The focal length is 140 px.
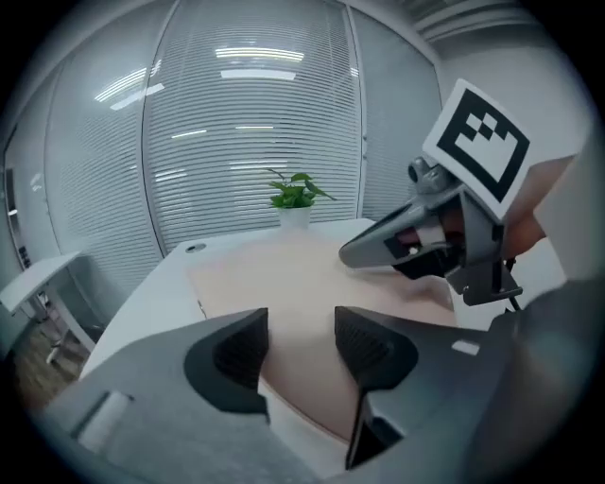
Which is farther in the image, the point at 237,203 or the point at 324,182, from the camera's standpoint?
the point at 324,182

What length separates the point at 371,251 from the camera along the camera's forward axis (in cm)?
12.4

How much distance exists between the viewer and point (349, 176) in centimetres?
71.4

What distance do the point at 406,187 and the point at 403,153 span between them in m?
0.242

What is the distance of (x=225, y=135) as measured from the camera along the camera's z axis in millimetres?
480

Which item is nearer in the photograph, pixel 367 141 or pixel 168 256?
pixel 168 256

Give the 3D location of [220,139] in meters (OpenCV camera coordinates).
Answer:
(-0.341, -0.432, 0.480)

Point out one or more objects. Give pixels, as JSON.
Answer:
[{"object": "board", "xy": [284, 280]}]

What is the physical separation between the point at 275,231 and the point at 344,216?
0.441m

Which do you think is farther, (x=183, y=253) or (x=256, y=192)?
(x=256, y=192)

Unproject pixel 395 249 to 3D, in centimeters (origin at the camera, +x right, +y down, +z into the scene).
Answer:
(7.8, 0.6, 10.6)

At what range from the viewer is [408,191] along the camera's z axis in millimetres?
875

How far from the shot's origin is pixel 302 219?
41.2 cm

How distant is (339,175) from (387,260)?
2.282ft

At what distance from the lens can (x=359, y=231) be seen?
500 millimetres

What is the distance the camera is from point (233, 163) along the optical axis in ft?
1.752

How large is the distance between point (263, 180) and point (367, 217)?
2.128ft

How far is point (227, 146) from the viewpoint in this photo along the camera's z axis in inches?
19.73
